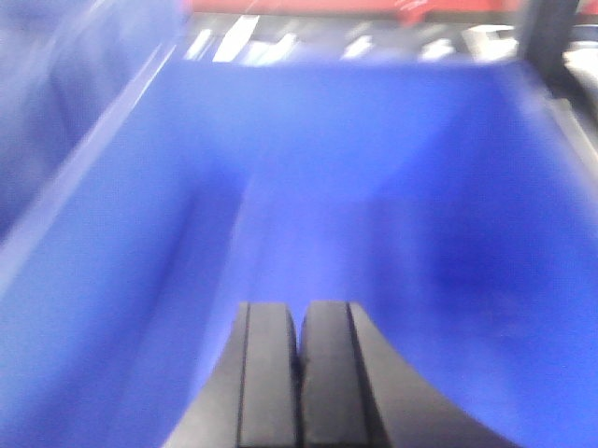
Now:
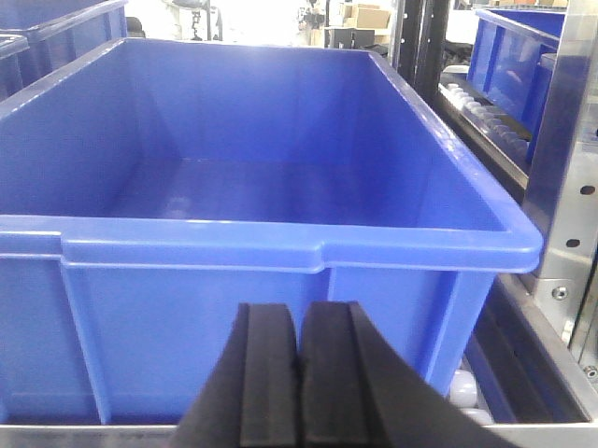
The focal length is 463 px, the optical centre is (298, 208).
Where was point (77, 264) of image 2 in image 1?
out of view
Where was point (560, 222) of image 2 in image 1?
out of view
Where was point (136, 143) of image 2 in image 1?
[191, 183]
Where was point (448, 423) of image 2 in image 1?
on the gripper
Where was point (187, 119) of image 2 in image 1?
[251, 151]
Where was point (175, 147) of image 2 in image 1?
[237, 183]
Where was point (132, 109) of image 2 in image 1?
[183, 146]
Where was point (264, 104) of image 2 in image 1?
[349, 133]
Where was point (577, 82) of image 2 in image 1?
out of view
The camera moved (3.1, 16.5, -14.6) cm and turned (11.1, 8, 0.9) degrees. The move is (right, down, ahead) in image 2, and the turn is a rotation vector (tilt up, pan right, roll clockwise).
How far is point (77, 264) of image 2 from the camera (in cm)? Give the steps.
In image 1: out of view, so can't triangulate
Depth ≈ 22.2 cm
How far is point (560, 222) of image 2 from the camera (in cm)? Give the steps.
In image 1: out of view, so can't triangulate
Depth ≈ 40.4 cm
